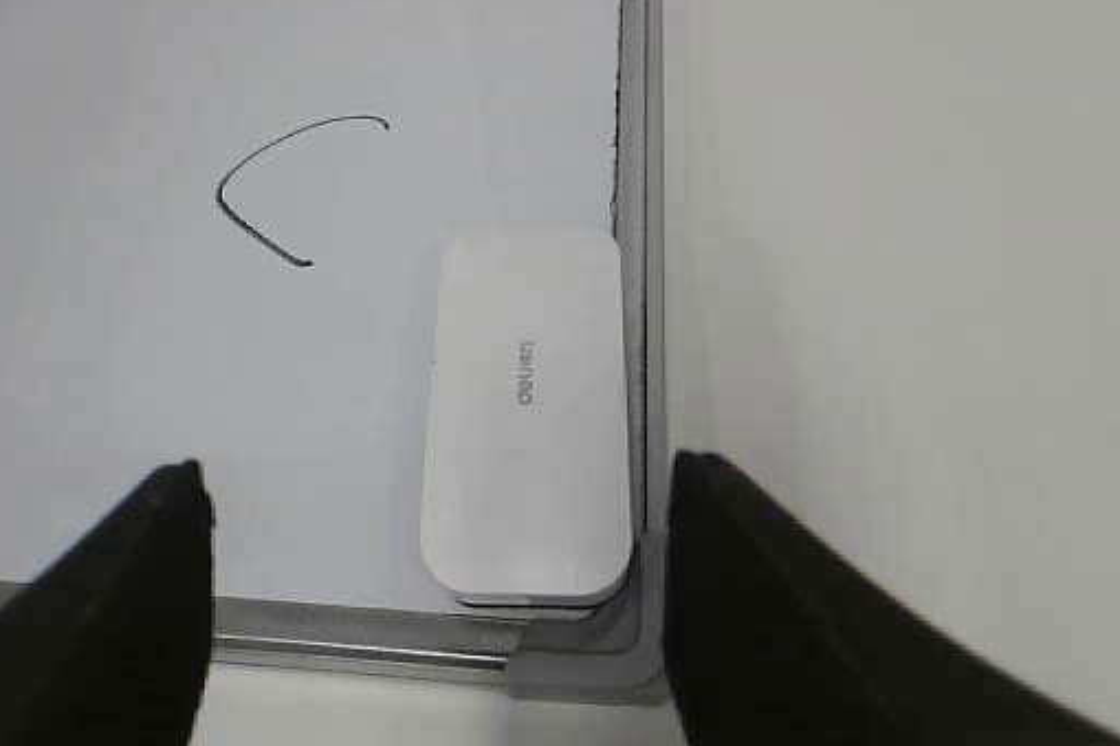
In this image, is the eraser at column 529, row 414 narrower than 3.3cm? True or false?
False.
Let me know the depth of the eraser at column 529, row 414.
335mm.
